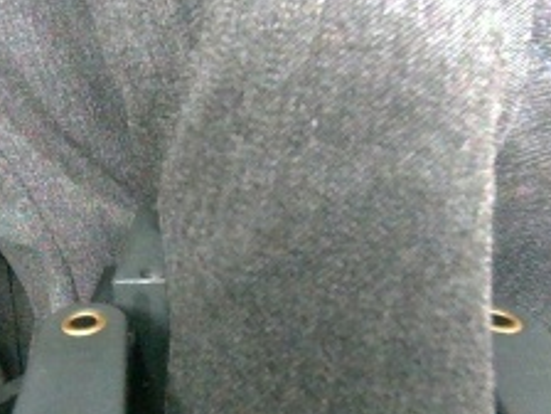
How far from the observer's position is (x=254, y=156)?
0.067 meters

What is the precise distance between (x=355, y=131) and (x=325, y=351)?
2.6 cm

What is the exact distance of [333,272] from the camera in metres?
0.065

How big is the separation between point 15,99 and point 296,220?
75mm

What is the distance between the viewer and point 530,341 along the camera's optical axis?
7.5 centimetres

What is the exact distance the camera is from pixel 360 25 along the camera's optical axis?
0.065m

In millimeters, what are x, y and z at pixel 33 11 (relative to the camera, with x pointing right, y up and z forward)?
(-46, 37, 96)

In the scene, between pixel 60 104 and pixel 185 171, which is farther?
pixel 60 104

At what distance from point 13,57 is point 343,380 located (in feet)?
0.278

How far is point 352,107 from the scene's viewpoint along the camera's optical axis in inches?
2.57

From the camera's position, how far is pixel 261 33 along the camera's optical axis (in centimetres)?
6.7

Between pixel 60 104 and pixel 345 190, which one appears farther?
pixel 60 104

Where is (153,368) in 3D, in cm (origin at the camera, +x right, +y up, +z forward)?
(-1.9, -2.5, 8.1)

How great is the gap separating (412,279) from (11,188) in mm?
97

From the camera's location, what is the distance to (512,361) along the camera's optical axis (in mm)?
72

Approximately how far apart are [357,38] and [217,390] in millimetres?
48

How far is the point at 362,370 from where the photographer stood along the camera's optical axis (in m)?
0.064

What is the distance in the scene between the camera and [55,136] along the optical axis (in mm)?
112

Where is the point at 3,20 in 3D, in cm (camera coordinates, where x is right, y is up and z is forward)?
(-5.2, 3.6, 9.6)

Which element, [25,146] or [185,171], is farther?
[25,146]
